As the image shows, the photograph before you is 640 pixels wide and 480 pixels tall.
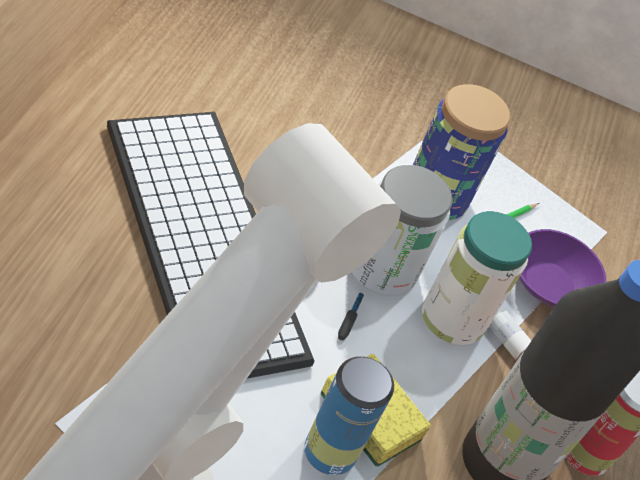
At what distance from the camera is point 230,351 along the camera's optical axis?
697 millimetres

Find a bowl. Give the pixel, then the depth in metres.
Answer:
(559, 266), 1.255 metres

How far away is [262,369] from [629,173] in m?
0.616

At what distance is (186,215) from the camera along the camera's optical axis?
1.153 metres

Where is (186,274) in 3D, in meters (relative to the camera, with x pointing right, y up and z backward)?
(-0.138, -0.036, -1.103)

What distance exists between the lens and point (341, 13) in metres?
1.470

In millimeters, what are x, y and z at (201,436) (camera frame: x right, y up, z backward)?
(-89, -148, -799)

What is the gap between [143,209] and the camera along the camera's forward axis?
3.768 ft

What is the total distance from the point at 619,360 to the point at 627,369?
0.043 ft

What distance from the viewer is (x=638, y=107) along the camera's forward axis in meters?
1.483

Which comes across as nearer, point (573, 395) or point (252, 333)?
point (252, 333)

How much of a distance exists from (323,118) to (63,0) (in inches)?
13.53

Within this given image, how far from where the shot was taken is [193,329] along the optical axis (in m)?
0.690

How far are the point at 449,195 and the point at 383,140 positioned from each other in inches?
9.66

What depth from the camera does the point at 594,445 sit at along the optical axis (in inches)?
41.15

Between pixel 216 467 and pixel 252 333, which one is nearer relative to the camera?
pixel 252 333

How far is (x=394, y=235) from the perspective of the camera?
1093 millimetres
